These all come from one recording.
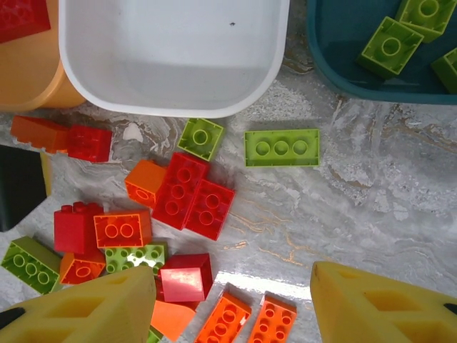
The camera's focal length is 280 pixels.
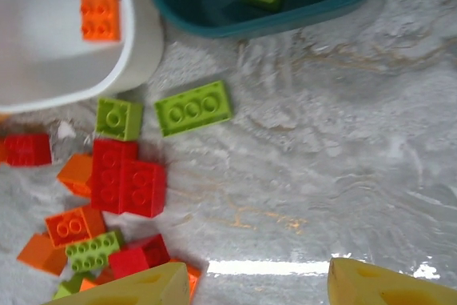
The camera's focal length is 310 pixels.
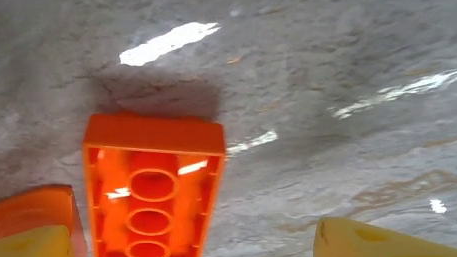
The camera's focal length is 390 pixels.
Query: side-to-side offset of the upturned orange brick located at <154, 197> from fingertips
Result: 1 cm to the left
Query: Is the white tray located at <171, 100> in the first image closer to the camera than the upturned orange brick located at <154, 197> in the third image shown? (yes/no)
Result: No
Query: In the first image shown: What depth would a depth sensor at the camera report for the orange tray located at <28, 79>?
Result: 28 cm
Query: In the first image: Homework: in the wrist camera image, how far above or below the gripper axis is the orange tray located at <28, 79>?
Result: 4 cm up
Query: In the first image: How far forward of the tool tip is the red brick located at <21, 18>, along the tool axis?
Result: 22 cm
